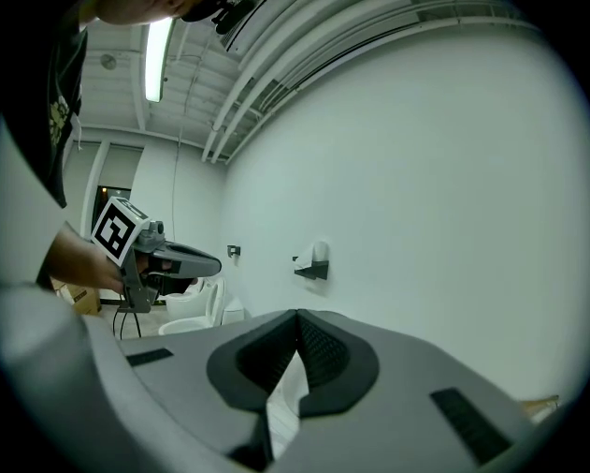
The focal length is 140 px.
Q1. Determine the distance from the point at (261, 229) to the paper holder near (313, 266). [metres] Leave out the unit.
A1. 0.706

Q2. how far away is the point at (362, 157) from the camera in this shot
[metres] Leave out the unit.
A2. 0.581

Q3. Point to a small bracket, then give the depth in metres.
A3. (235, 249), 1.519 m

